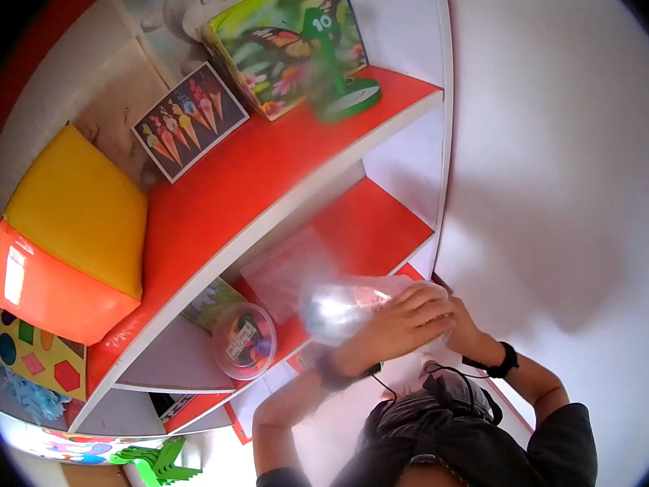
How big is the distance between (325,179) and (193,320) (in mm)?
520

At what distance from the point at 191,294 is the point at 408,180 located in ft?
1.42

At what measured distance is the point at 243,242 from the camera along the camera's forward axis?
224 millimetres

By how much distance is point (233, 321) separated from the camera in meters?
0.55

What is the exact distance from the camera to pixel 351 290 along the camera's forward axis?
0.32 metres

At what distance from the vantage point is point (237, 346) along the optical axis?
1.587 feet

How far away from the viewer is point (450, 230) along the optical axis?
57.1 centimetres

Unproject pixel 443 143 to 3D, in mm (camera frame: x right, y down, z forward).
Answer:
(169, -146, 309)

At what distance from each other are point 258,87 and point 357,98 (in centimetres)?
12.1

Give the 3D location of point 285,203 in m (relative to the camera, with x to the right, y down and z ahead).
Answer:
(-0.036, -0.037, 0.226)

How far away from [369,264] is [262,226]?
1.220 ft

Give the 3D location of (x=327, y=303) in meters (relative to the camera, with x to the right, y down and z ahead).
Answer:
(0.004, 0.083, 0.337)

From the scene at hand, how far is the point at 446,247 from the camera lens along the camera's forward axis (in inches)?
25.45

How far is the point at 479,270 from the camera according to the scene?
534 mm

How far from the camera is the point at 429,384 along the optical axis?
43.4 centimetres

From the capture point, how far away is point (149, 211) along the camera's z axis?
1.013ft
